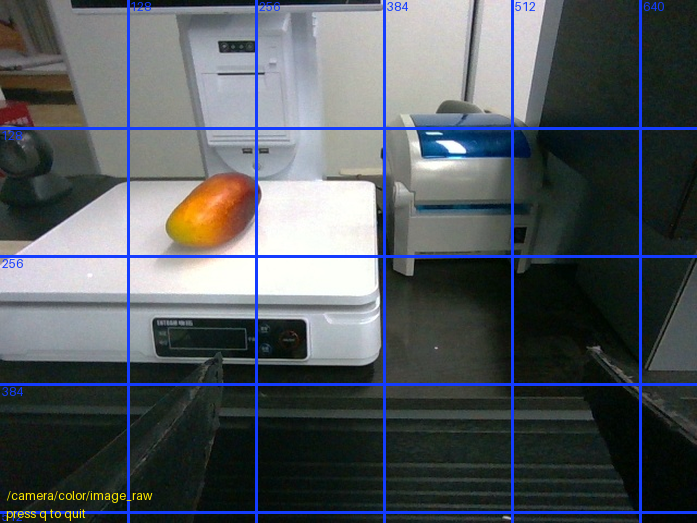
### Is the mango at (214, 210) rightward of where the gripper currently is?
No.

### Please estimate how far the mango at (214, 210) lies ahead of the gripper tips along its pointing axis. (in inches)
11.9 inches.

